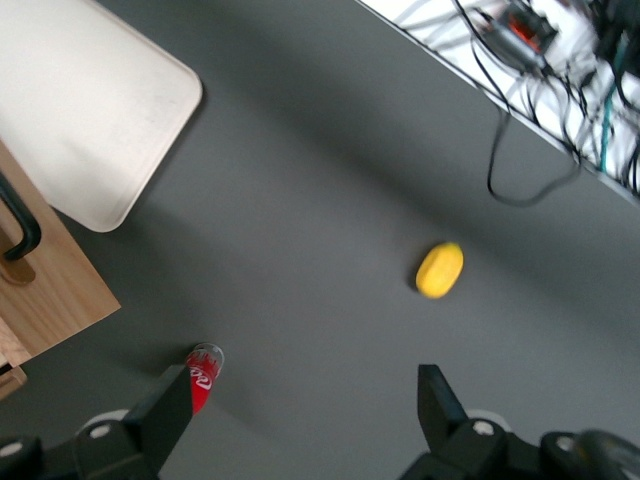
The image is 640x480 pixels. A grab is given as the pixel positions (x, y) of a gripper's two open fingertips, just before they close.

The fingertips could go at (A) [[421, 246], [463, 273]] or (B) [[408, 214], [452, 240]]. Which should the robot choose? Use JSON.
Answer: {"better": "A", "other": "finger_hits_object"}

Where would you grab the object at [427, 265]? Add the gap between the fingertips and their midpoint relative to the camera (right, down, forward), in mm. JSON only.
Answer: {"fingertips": [[416, 250], [456, 286]], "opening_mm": 88, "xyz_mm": [171, 43, 586]}

